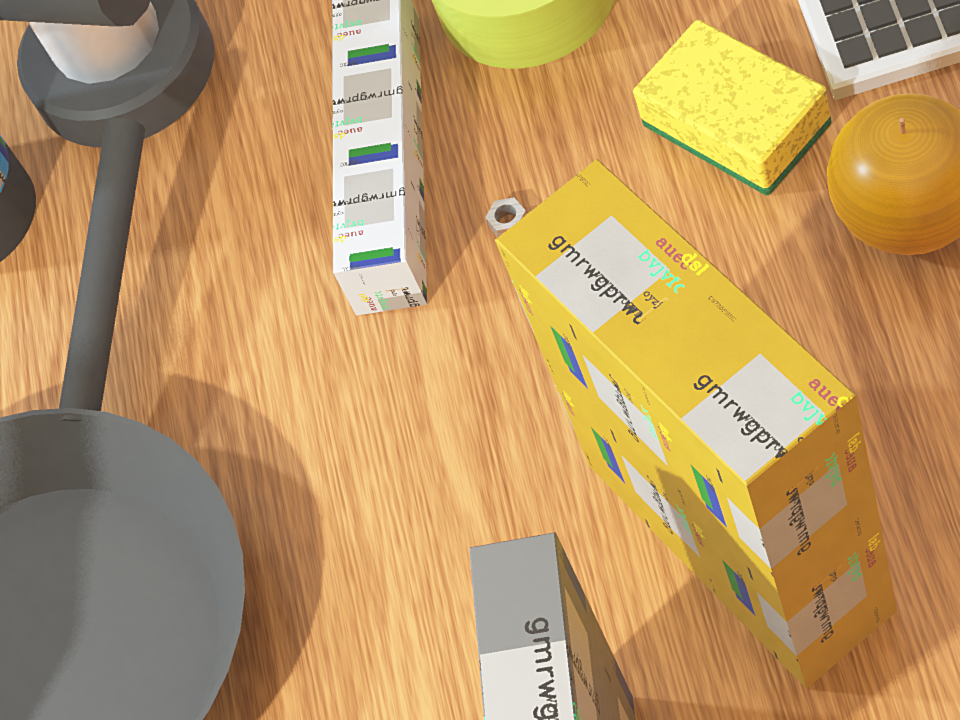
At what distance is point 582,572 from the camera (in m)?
1.155

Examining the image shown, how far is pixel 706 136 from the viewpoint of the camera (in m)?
1.232

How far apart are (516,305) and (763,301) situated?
132 mm

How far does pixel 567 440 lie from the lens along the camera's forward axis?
47.02 inches

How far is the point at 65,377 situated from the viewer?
1230mm

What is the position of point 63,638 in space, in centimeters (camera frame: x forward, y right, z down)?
(120.0, -21.5, 14.4)

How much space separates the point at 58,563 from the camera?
1223 millimetres

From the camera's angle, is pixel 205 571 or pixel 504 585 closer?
pixel 504 585

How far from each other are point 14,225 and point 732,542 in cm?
51.7

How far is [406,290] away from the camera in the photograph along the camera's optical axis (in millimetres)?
1242

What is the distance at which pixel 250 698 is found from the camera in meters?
1.163

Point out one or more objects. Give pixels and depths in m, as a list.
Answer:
- sponge [733,106]: 1.232 m

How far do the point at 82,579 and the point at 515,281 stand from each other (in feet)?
1.080

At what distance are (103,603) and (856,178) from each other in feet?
1.448

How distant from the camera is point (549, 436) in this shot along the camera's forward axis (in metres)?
1.198

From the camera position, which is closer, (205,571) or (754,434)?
(754,434)

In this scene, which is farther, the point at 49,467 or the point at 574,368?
the point at 49,467

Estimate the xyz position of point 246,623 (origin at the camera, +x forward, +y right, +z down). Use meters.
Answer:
(1.185, -0.119, 0.134)
